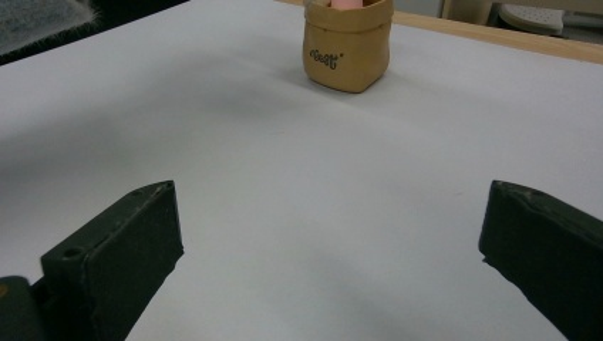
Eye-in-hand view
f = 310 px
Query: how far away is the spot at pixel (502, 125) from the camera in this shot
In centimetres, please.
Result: roughly 23.7 cm
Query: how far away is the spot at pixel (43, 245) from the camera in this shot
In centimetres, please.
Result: roughly 20.5 cm
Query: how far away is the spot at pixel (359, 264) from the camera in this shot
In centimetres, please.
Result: roughly 16.9 cm
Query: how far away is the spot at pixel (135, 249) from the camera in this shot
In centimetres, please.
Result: roughly 6.9 cm
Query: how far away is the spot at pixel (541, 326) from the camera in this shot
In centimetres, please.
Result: roughly 13.8 cm
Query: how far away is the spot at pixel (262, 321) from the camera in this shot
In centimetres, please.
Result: roughly 15.4 cm
